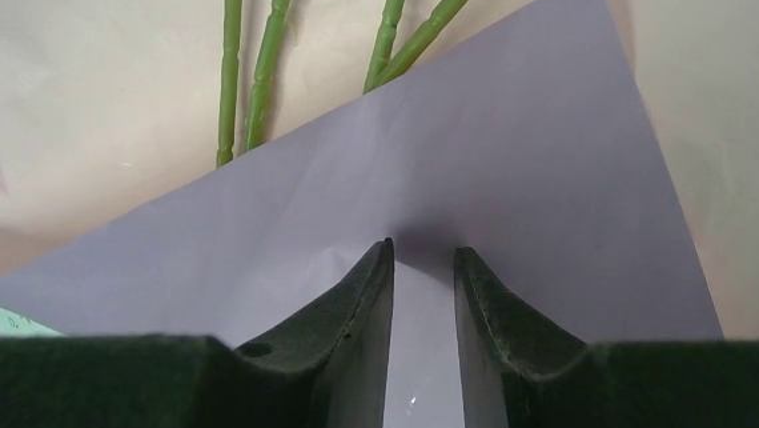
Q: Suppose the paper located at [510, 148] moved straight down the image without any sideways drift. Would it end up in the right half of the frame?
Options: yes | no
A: yes
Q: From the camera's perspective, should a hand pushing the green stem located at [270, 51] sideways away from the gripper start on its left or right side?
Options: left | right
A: right
